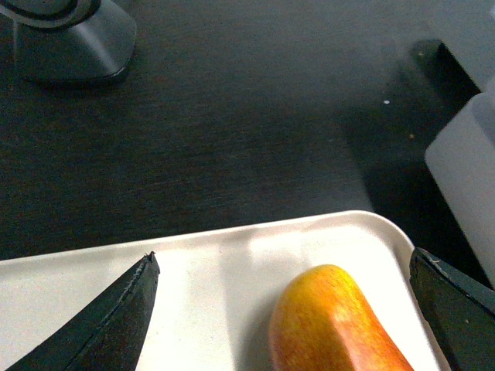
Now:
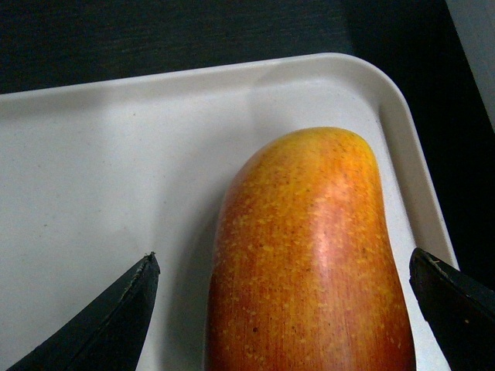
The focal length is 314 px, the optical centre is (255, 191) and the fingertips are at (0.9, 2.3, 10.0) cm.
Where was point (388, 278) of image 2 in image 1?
[396, 360]
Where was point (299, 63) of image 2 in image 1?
[331, 218]
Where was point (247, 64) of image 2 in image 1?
[289, 221]
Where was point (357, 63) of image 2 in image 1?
[372, 216]
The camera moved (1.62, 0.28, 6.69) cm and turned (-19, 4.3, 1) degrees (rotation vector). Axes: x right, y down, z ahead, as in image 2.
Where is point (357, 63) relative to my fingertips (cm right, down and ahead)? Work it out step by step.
Match in image 1: (372, 216)
Lens distortion: small
With the camera's turn undone = (372, 216) rotated by (19, -4.3, -1) degrees = (348, 109)
Disparity in y = 109 - 63 = 46 px
Pixels from centre = 109 - 191 = -82 px
Depth = (focal length × move down - pixels from centre × move ahead) / disparity = (314 × 0.28 - (-82) × 6.69) / 46 = (87.92 - (-548.58)) / 46 = 636.5 / 46 = 13.8 cm
Right of the camera = (x - centre x) × depth / focal length = (357 - 255) × 13.8 / 314 = 4.5 cm
Down from the camera = (y - centre y) × depth / focal length = (63 - 191) × 13.8 / 314 = -5.6 cm
Offset = (right, down, depth) - fingertips = (4.5, -5.6, 13.8) - (0.9, 2.3, 10.0) = (3.6, -7.9, 3.8) cm
Between the fingers? no
